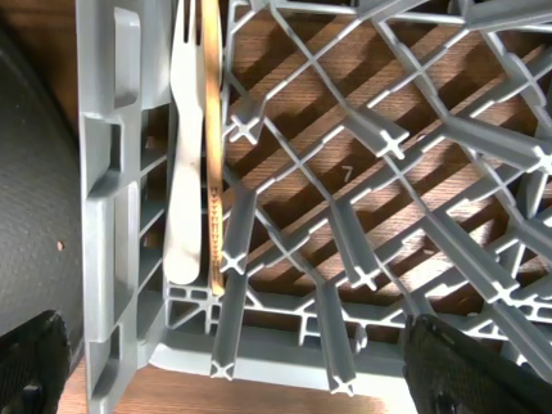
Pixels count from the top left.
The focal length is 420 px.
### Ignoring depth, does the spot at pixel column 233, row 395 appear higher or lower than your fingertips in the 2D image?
lower

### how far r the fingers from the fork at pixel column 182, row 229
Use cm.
15.4 cm

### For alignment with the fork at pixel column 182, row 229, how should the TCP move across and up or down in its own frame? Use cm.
left: 3.3 cm, then down: 5.6 cm

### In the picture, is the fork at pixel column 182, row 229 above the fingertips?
yes

